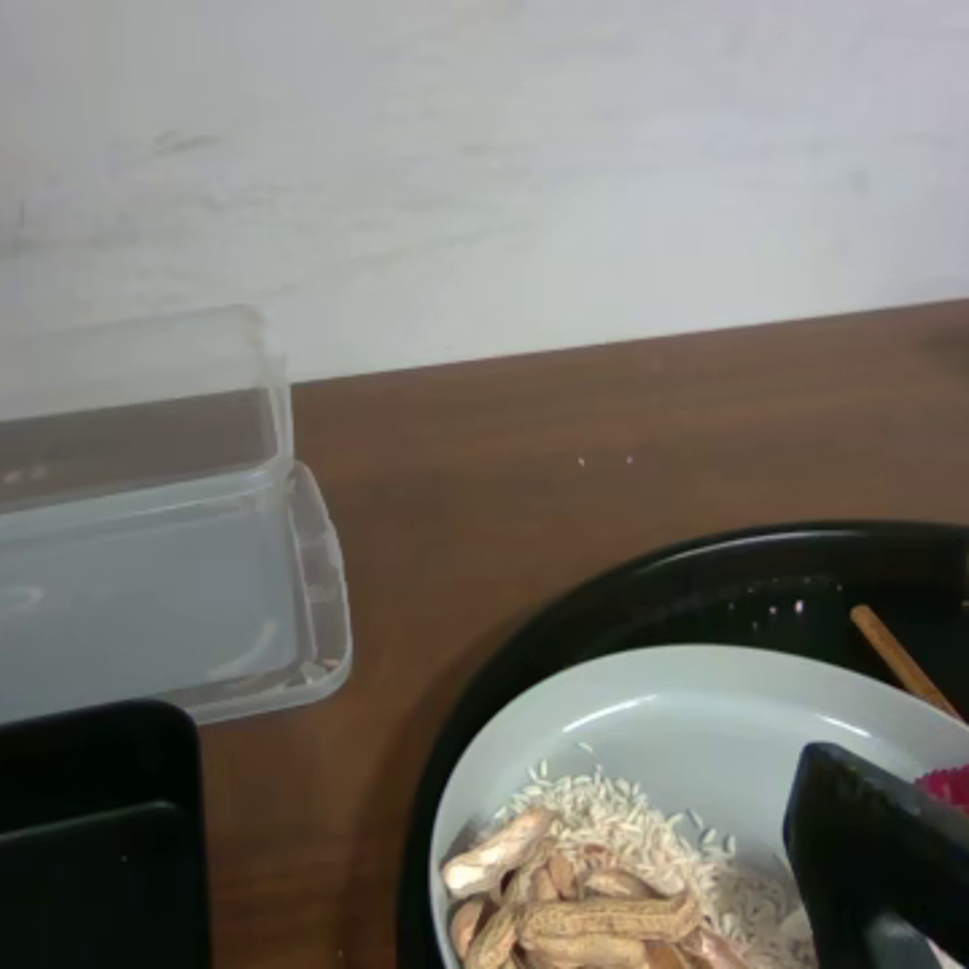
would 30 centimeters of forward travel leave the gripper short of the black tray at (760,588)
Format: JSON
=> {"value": false}
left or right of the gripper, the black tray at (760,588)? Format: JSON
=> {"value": "right"}
